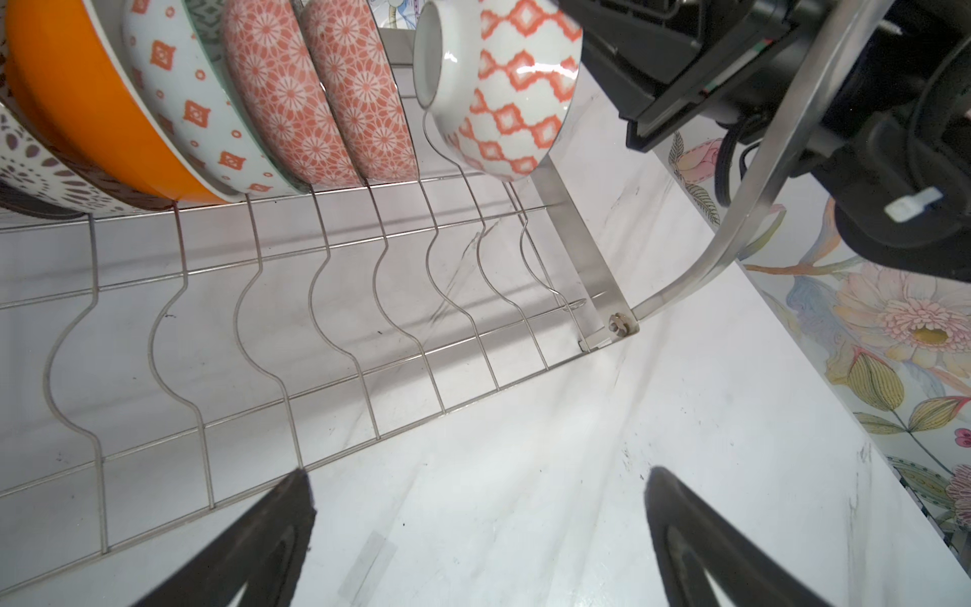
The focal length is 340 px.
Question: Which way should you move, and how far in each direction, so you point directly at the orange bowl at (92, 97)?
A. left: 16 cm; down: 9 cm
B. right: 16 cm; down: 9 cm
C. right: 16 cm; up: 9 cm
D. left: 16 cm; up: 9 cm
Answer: D.

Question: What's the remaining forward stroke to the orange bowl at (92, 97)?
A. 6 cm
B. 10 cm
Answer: B.

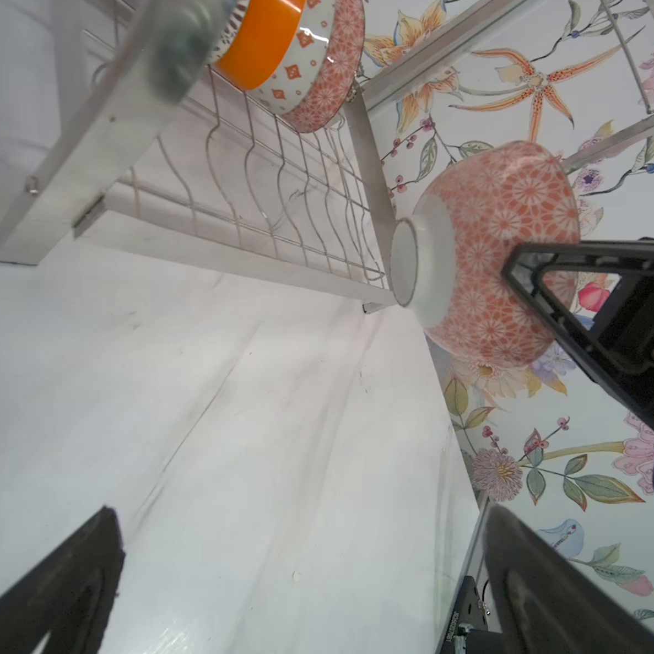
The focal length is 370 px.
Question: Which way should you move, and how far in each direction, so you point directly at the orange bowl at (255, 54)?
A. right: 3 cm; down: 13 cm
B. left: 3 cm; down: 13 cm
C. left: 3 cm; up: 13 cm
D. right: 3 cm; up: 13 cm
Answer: C.

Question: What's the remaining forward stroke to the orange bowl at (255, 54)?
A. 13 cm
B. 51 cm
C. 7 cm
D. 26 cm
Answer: D.

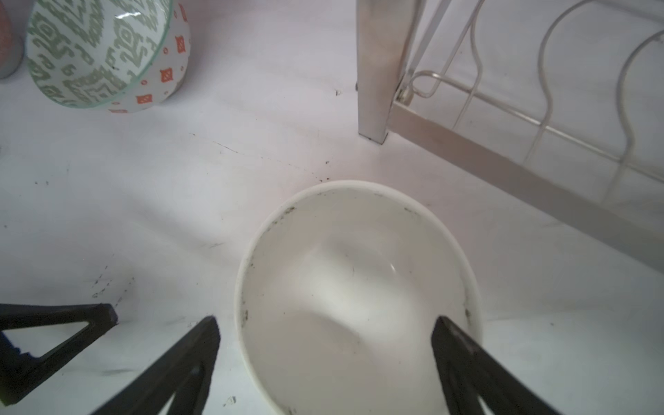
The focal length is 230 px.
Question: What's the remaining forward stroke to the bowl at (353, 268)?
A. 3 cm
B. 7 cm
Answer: B.

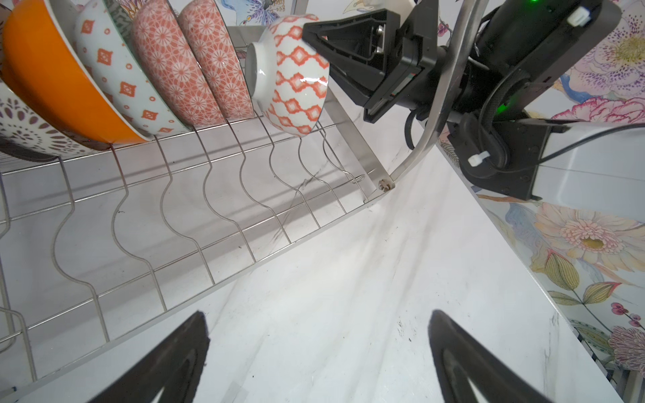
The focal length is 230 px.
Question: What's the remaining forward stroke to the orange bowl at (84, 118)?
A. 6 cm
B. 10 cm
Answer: B.

